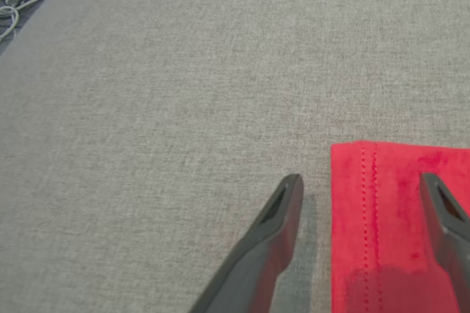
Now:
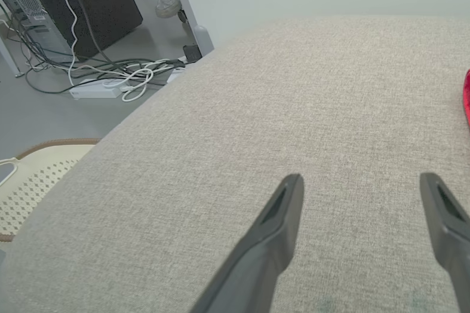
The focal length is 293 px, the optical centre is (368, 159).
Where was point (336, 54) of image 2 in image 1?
[201, 87]
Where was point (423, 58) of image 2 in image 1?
[389, 97]
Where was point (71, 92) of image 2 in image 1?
out of view
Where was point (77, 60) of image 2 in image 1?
out of view
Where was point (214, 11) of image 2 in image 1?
out of view
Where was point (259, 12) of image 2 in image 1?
out of view
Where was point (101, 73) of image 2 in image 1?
out of view
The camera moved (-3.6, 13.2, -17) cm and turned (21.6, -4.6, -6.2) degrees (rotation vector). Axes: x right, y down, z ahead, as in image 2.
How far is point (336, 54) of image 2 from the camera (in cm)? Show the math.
Same point in image 1: (201, 87)
Lens distortion: small
Without the rotation = (201, 87) rotated by (-21.6, 4.6, 6.2) degrees = (238, 184)
Shift in y = 184 − 54 = 130 px
Pixels from centre = 184 − 159 = 25 px
Depth = (focal length × move down − pixels from centre × move ahead) / shift = (293 × 13.2 − 25 × (-17)) / 130 = (3867.6 − (-425)) / 130 = 4292.6 / 130 = 33.0 cm
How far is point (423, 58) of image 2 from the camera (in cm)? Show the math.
Same point in image 1: (389, 97)
Lens distortion: small
Without the rotation = (389, 97) rotated by (-21.6, 4.6, 6.2) degrees = (413, 213)
Shift in y = 213 − 58 = 155 px
Pixels from centre = 213 − 159 = 54 px
Depth = (focal length × move down − pixels from centre × move ahead) / shift = (293 × 13.2 − 54 × (-17)) / 155 = (3867.6 − (-918)) / 155 = 4785.6 / 155 = 30.9 cm
